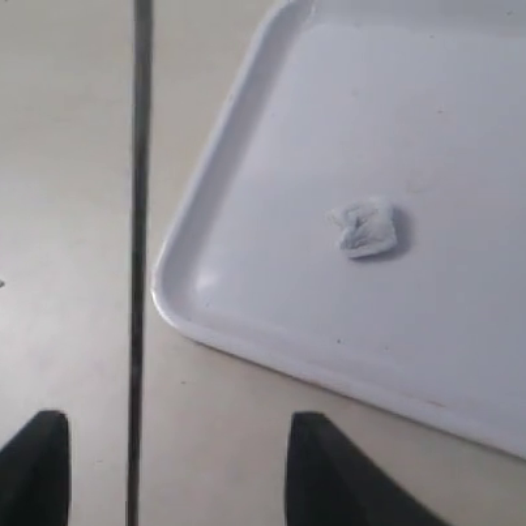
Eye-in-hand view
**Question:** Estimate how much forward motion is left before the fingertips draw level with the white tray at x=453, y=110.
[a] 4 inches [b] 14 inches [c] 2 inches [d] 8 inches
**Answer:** [d]

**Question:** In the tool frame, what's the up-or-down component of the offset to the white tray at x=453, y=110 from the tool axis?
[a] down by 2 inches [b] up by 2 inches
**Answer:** [b]

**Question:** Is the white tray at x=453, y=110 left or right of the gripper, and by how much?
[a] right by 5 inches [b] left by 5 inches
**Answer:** [a]

